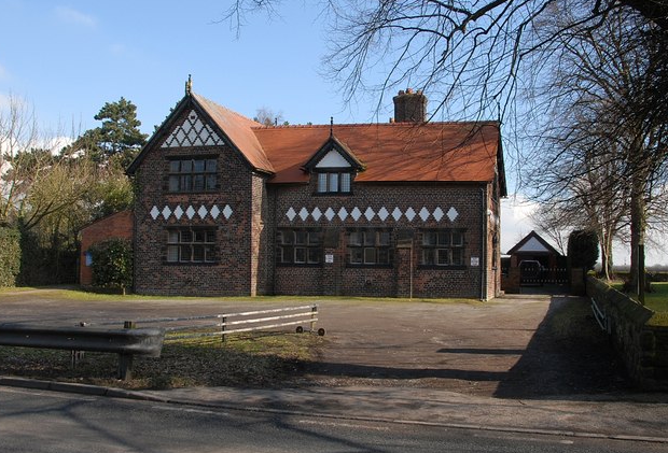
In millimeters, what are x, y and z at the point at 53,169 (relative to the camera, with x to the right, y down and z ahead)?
(-16267, -3310, 39157)

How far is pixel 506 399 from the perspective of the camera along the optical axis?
9711 millimetres

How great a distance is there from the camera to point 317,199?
101 ft

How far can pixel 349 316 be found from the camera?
20615 mm

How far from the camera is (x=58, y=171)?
38.9m

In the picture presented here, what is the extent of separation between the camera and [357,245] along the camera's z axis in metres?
30.4

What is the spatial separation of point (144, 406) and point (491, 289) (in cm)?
2403

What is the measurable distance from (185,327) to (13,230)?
2591 centimetres

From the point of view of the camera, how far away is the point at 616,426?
26.1 ft

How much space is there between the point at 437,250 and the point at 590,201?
51.5 ft

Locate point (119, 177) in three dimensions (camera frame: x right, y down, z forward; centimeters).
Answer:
(-1493, -344, 4694)

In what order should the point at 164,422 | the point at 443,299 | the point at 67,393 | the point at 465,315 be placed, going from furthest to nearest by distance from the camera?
the point at 443,299
the point at 465,315
the point at 67,393
the point at 164,422

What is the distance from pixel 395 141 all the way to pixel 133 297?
14.0m

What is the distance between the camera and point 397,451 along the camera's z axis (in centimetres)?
684

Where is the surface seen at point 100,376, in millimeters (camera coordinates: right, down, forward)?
(-3571, 2293, 10350)

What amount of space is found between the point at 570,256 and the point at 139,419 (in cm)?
3691

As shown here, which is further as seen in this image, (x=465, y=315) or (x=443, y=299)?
(x=443, y=299)

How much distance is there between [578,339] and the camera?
52.5 feet

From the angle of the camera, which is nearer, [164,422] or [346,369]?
[164,422]

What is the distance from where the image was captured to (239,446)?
695 centimetres

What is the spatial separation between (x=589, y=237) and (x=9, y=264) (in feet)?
105

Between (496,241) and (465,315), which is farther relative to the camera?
(496,241)

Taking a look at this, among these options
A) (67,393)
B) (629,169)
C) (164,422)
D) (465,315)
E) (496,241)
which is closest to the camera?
(164,422)
